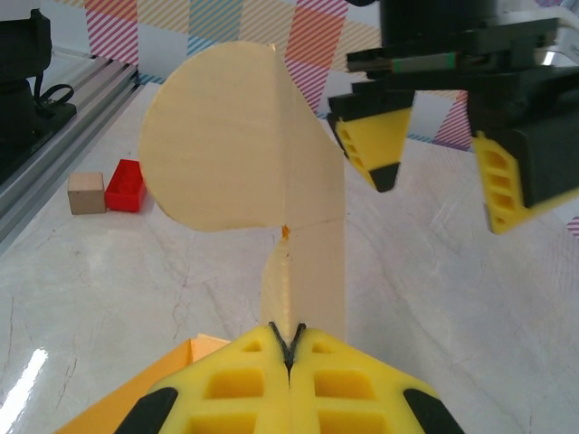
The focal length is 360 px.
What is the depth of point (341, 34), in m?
0.621
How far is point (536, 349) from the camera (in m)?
0.347
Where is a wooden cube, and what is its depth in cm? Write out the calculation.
Position in the image: (85, 185)
Edge pixels: (85, 173), (87, 213)
Size in pixels = √((87 - 85)² + (213 - 173)²) = 40 px
True size ≈ 4.0 cm
Depth = focal length · true size / size in pixels = 360 · 4.0 / 40 = 36.0 cm
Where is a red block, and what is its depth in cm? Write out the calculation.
Position in the image: (125, 192)
Edge pixels: (110, 180), (145, 192)
Size in pixels = √((145 - 110)² + (192 - 180)²) = 37 px
True size ≈ 3.6 cm
Depth = focal length · true size / size in pixels = 360 · 3.6 / 37 = 35.0 cm
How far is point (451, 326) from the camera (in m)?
0.345
